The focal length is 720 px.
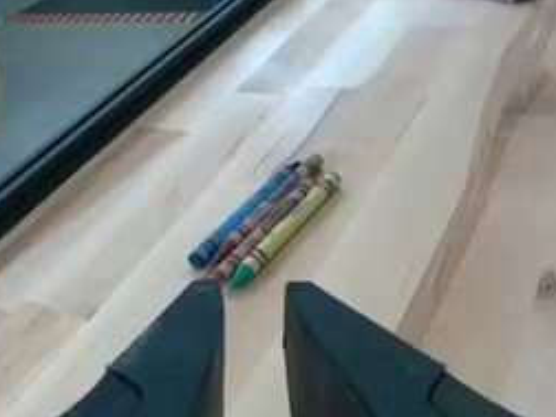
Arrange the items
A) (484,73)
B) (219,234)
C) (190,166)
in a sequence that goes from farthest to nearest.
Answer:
(484,73) > (190,166) > (219,234)

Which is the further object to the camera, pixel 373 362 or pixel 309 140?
pixel 309 140

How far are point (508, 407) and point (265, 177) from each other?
0.612 feet

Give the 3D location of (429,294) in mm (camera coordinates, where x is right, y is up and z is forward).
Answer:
(61, -35, 304)

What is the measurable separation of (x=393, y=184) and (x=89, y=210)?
0.17 meters

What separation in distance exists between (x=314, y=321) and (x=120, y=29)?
127.71 inches

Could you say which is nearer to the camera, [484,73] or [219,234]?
[219,234]

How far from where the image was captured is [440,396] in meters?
0.07

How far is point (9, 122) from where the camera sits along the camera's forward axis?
2573 millimetres

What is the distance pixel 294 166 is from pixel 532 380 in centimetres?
17.2

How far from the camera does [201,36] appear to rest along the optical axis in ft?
1.82

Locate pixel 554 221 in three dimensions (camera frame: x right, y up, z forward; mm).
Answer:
(119, -5, 328)

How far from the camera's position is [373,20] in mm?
550

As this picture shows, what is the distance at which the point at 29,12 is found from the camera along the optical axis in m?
3.64

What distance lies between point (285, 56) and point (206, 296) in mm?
445

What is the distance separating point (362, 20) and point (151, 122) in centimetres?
18.9

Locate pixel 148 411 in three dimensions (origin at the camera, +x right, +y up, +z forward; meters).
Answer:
(-0.012, -0.019, 0.066)

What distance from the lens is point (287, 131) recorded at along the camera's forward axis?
436 millimetres

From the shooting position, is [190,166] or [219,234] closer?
[219,234]

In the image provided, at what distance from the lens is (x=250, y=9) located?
1.987ft

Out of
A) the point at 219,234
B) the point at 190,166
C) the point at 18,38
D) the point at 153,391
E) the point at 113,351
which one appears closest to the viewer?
the point at 153,391

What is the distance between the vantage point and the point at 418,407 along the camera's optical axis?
0.07 meters

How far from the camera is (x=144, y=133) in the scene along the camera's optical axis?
1.528 ft
